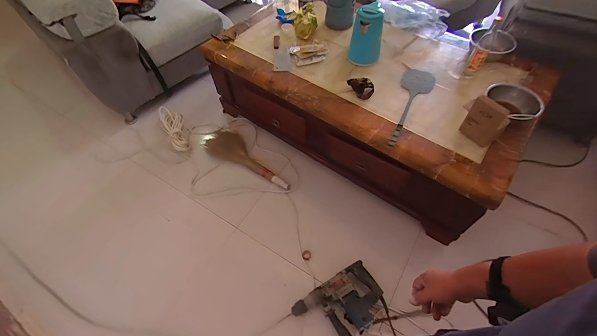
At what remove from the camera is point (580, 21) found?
1102 millimetres

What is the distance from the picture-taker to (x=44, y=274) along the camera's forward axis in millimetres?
1269

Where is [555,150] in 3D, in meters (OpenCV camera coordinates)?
(1.304, -0.091, 1.455)

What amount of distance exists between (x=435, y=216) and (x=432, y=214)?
1.6cm

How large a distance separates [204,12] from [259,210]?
1.35m

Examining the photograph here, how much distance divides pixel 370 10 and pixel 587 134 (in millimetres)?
1247

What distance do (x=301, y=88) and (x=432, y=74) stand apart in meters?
0.60

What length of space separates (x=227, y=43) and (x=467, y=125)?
1.20 metres

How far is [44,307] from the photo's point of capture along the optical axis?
1.20 metres

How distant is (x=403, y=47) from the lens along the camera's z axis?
1.44 m

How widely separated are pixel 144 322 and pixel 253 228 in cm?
58.8

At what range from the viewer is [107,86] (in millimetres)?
1626

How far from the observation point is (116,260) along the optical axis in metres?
1.38

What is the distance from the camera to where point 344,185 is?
1.57 metres

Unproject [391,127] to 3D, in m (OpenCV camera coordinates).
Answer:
(0.370, -0.161, 1.140)

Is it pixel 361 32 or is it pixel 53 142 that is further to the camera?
pixel 53 142

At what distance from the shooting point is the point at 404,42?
1432 mm

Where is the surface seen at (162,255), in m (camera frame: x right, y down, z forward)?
(-0.649, 0.420, 1.373)

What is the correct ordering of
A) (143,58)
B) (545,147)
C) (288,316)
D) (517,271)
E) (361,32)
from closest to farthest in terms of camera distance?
(517,271) → (288,316) → (361,32) → (545,147) → (143,58)

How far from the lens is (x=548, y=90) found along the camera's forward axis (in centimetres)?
110.9

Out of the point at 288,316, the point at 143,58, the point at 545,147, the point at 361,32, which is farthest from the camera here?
the point at 143,58

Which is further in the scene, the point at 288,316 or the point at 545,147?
the point at 545,147

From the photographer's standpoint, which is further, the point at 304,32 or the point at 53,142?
the point at 53,142
